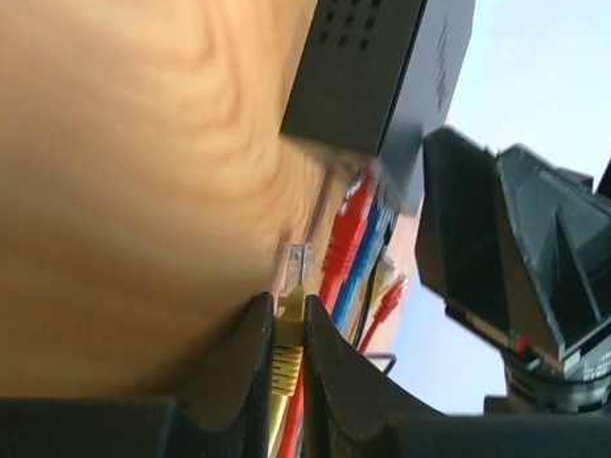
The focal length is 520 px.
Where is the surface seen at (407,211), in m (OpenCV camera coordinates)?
(0.042, -0.007, 0.216)

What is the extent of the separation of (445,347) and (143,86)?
97.1cm

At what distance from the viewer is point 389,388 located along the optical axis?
8.5cm

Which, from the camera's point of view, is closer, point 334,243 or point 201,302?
point 201,302

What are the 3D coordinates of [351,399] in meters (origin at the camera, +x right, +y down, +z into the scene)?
(0.007, 0.026, 0.079)

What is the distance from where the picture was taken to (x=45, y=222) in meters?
0.061

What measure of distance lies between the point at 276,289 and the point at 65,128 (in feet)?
0.344

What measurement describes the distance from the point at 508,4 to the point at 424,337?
0.646 meters

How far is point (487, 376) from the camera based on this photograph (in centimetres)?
94.0

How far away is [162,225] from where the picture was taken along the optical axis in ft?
0.283

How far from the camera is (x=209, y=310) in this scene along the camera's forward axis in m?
0.115

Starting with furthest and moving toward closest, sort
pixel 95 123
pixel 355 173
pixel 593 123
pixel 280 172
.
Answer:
pixel 593 123
pixel 355 173
pixel 280 172
pixel 95 123

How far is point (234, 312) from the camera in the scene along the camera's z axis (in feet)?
0.426

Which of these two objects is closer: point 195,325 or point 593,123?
point 195,325

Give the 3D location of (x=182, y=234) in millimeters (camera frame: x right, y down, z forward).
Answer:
(-23, 1, 94)

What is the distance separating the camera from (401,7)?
0.388 feet

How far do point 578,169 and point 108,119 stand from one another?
2.433ft

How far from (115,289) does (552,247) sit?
15.2 centimetres

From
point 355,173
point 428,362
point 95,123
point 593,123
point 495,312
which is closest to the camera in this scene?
point 95,123

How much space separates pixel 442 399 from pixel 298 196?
0.886m

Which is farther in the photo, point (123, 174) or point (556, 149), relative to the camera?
point (556, 149)

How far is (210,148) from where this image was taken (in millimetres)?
95

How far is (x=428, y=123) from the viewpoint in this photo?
0.615 ft
